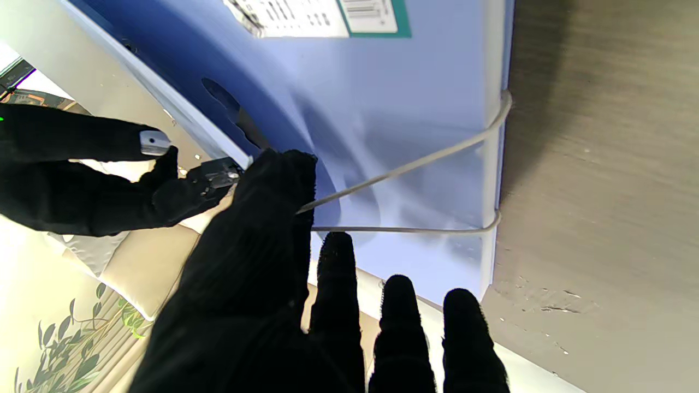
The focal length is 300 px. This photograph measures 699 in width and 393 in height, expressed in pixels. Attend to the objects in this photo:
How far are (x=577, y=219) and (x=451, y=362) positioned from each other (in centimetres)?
8.6

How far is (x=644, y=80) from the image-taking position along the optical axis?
7.6 cm

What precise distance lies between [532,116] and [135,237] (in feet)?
2.85

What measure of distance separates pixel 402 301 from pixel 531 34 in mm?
106

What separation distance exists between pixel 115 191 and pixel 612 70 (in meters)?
0.25

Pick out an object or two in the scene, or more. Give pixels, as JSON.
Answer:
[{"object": "thin elastic cord", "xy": [415, 164]}]

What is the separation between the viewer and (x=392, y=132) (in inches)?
5.14

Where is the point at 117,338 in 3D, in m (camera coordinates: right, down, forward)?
(-0.475, 0.293, 0.634)

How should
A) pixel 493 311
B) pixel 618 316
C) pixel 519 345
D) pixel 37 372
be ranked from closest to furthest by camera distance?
1. pixel 618 316
2. pixel 493 311
3. pixel 519 345
4. pixel 37 372

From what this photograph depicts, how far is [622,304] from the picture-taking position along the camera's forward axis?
169mm

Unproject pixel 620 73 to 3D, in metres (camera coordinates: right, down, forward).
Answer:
(0.075, -0.034, 0.078)

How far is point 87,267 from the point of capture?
28.23 inches

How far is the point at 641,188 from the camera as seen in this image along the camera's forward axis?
0.10m

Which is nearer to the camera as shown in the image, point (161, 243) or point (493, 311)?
point (493, 311)

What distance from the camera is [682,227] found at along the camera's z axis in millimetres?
106

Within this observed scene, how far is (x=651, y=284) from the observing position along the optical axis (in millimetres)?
141

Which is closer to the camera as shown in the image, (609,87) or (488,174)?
(609,87)

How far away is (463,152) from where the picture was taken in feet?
0.38
